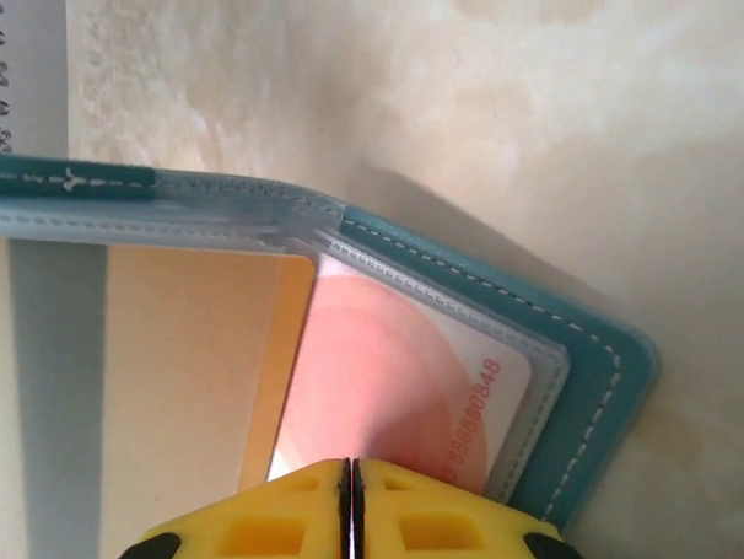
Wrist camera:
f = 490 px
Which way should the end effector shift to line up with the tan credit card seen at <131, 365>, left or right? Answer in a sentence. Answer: Relative to my fingers, the tan credit card seen at <131, 365> is on my left.
